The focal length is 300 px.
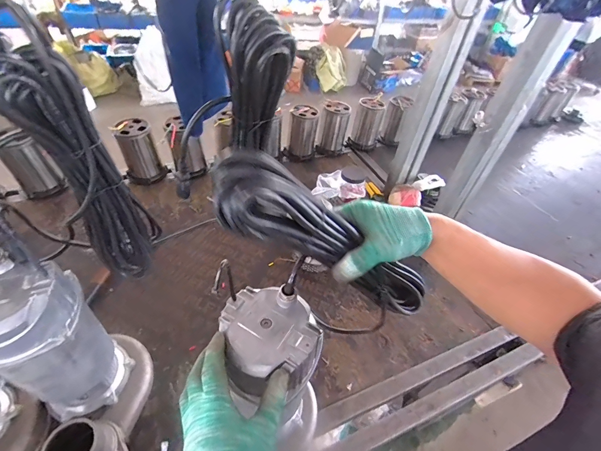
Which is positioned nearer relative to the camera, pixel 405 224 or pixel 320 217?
pixel 320 217

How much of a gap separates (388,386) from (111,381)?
578 mm

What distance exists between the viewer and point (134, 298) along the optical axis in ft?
2.564

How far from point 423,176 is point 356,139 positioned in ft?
1.454

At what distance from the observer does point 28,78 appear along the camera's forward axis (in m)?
0.283

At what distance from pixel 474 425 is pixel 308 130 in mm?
1652

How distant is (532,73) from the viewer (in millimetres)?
683

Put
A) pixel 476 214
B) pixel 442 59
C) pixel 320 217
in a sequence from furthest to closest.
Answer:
pixel 476 214, pixel 442 59, pixel 320 217

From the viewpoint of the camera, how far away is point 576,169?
153.5 centimetres

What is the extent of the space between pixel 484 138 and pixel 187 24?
762mm

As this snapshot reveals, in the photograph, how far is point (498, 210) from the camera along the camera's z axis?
1.223 m

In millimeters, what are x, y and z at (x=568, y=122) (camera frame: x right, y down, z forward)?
(1745, -670, 1939)

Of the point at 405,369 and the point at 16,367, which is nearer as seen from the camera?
the point at 16,367

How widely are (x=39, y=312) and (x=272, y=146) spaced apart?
102.9cm

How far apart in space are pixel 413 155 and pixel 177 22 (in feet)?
2.662

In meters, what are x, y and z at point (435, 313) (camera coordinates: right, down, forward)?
(0.391, 0.254, 0.858)

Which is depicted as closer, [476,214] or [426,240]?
[426,240]

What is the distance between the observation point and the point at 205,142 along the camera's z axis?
116.5 cm

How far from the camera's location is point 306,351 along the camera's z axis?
0.339 m

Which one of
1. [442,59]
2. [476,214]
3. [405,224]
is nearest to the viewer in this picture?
[405,224]

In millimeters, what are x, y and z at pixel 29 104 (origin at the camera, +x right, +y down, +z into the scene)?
(-278, -124, 305)

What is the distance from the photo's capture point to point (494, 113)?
0.891 m

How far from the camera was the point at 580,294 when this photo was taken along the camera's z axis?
346mm
